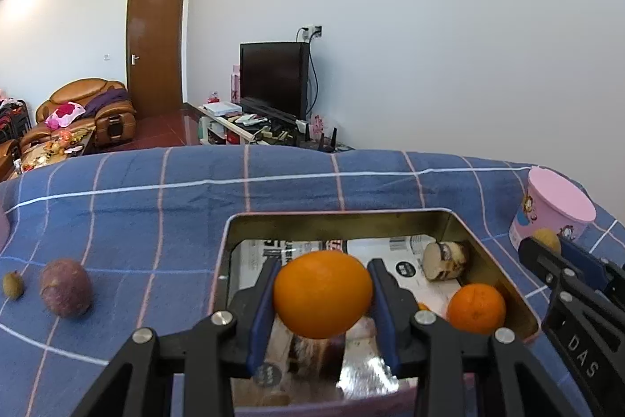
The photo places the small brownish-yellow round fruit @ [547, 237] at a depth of 5.0 inches.
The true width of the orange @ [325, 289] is 1.5 inches.
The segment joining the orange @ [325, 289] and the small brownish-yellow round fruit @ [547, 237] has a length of 5.7 inches.
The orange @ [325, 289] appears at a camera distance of 3.5 inches.
